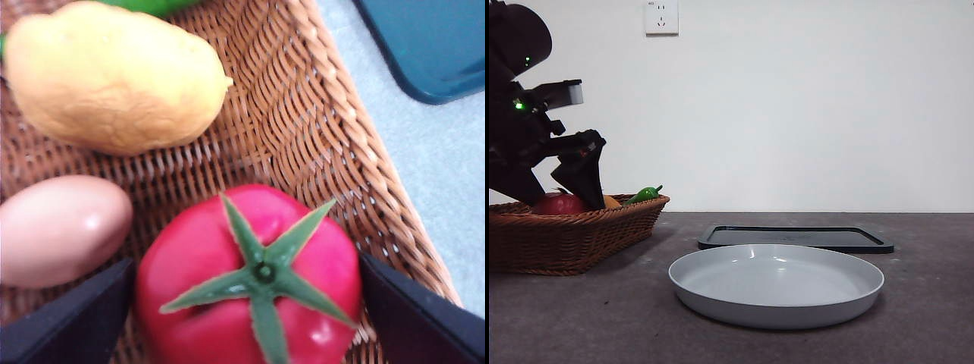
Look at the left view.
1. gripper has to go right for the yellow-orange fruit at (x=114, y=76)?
no
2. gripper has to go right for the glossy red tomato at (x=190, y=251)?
no
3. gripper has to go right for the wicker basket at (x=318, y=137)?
yes
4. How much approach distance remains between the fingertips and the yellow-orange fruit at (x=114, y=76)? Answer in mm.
I'd say 39 millimeters.
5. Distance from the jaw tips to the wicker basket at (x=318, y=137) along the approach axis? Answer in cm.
Roughly 5 centimeters ahead of the tips.
